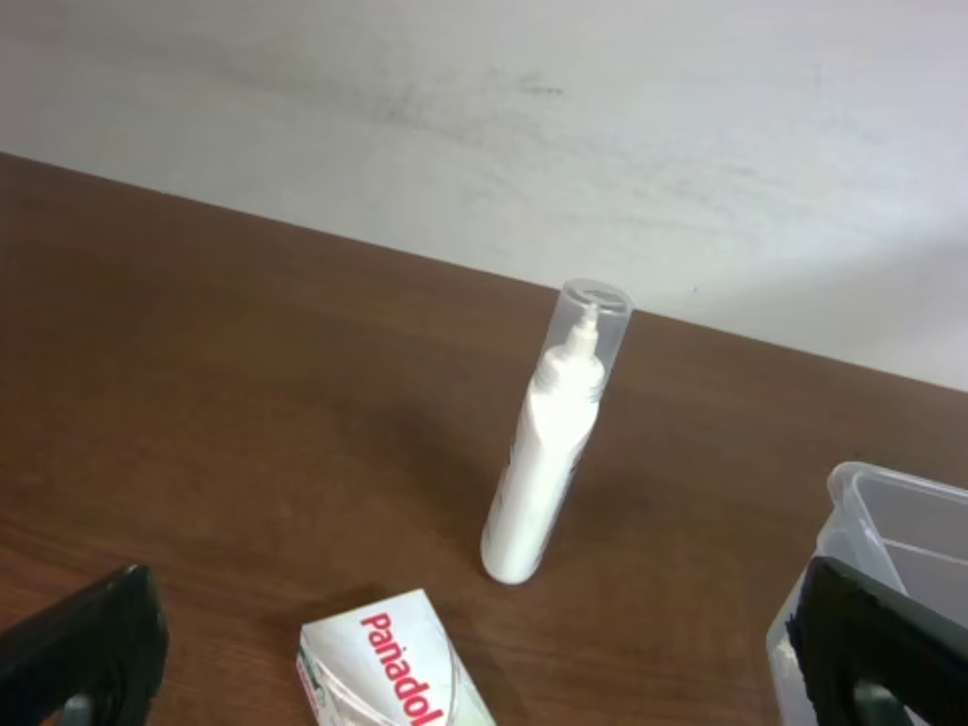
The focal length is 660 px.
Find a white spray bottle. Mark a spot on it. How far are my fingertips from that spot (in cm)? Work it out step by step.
Where the fingertips would meet: at (480, 595), depth ≈ 9.5 cm
White spray bottle: at (593, 309), depth ≈ 25.6 cm
Ahead = object depth − fingertip depth = 25.6 − 9.5 = 16.1 cm
Right of the fingertips ≈ 4.2 cm
Down from the fingertips ≈ -5.5 cm
Distance = √(ahead² + right² + down²) = √(16.1² + 4.2² + (-5.5)²) = 17.5 cm
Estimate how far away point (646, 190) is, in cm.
58.1
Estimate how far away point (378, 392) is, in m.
0.426
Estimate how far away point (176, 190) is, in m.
0.636
